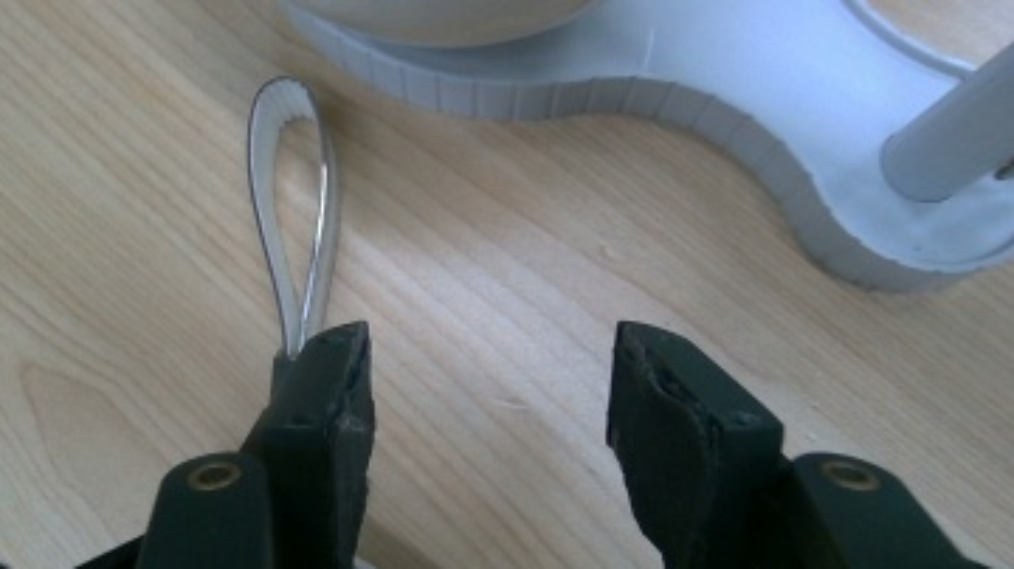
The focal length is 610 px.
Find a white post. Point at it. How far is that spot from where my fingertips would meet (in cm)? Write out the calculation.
Where the fingertips would meet: at (492, 373), depth ≈ 11.2 cm
White post: at (978, 128), depth ≈ 12.6 cm
Ahead = object depth − fingertip depth = 12.6 − 11.2 = 1.4 cm
Right of the fingertips ≈ 10.2 cm
Down from the fingertips ≈ -5.0 cm
Straight-line distance = √(ahead² + right² + down²) = √(1.4² + 10.2² + (-5.0)²) = 11.4 cm
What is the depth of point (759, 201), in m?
0.163
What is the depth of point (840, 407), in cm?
15.1
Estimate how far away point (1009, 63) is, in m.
0.116
